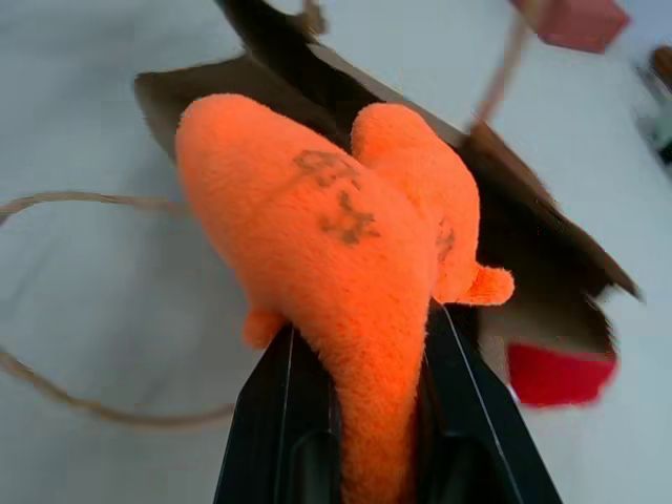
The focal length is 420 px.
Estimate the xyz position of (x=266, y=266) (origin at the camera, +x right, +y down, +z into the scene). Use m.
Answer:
(-0.011, 0.003, 0.073)

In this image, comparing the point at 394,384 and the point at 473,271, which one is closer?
the point at 394,384

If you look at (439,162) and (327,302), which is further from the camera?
(439,162)

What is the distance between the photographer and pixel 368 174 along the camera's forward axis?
0.078 meters

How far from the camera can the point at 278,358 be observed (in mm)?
67

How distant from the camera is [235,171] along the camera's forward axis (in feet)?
0.264

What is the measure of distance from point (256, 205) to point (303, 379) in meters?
0.032

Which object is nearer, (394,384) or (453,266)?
(394,384)

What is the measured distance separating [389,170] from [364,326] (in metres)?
0.047

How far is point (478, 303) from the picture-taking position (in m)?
0.118

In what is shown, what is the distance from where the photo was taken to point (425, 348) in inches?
2.61

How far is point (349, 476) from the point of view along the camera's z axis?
6.0 cm

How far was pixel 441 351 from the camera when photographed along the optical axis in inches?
2.61

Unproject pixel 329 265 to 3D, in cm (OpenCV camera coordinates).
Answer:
(0.0, 0.2, 6.5)

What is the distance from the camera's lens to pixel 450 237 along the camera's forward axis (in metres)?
0.100

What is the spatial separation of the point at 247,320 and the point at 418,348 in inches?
1.54

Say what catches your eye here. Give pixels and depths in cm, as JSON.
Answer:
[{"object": "orange plush toy", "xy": [336, 264], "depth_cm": 6.5}]
